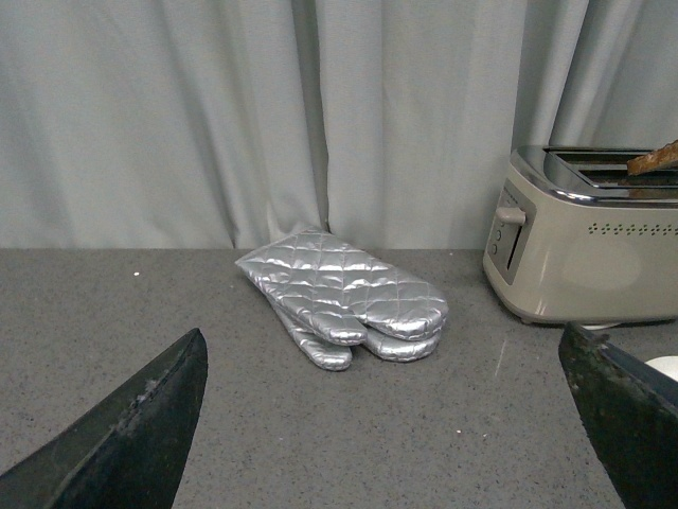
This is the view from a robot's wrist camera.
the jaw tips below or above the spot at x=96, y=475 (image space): Above
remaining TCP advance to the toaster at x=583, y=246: 12.8 inches
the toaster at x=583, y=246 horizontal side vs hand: Right
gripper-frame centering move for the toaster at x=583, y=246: Right by 10.1 inches, then down by 5.9 inches
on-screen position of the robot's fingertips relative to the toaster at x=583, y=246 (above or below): Below
